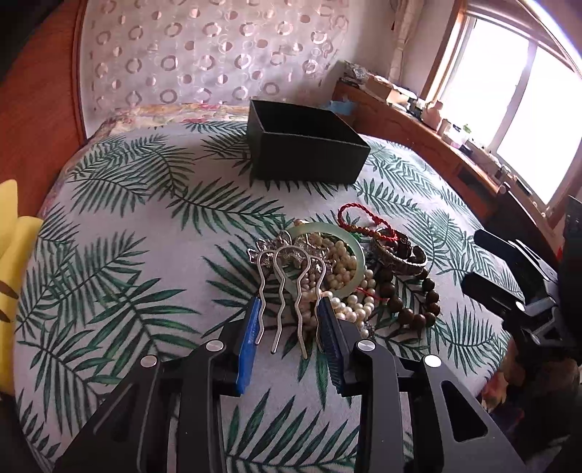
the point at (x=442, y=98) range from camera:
1315 mm
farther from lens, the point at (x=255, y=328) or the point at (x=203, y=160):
the point at (x=203, y=160)
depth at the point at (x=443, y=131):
1172 mm
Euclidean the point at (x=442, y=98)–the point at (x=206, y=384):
2327 mm
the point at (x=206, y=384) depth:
53 mm
